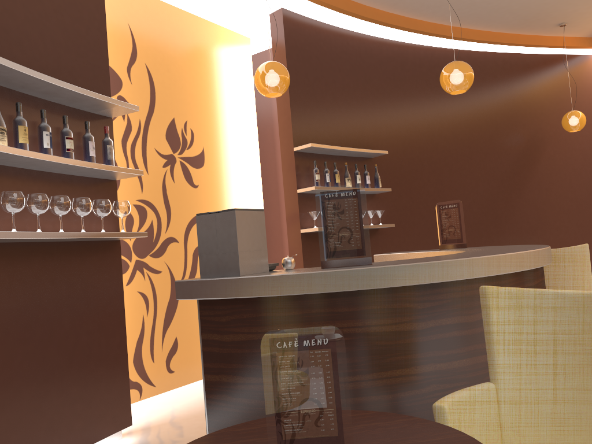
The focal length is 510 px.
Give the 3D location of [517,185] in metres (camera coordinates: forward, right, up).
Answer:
(7.33, 3.16, 0.52)

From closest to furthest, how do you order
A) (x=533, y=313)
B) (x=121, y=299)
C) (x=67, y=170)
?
1. (x=533, y=313)
2. (x=67, y=170)
3. (x=121, y=299)

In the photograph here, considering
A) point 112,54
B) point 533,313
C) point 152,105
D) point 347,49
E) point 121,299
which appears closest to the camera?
point 533,313

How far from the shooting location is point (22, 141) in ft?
9.02

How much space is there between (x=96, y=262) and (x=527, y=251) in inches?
103

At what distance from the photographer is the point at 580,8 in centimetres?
662

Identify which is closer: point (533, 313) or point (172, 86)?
point (533, 313)

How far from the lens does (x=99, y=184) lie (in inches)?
136

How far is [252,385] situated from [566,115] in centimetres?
635

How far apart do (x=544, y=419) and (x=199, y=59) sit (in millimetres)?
4815

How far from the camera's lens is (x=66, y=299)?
3.13 m

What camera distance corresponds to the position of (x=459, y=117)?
7.07m

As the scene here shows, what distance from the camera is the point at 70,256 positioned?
10.5ft

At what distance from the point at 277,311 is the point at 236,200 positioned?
11.2ft

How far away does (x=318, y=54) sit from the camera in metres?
5.83

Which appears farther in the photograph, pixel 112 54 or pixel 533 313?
pixel 112 54

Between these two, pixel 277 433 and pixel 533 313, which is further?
pixel 533 313

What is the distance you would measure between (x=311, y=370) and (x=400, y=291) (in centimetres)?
123

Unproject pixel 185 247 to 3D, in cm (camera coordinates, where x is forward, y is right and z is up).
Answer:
(508, -109, -25)

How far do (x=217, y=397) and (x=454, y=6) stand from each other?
220 inches

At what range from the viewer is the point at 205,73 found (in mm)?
5541

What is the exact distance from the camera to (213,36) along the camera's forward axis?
5.70 m

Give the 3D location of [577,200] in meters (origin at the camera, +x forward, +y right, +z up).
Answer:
(7.60, 4.17, 0.32)
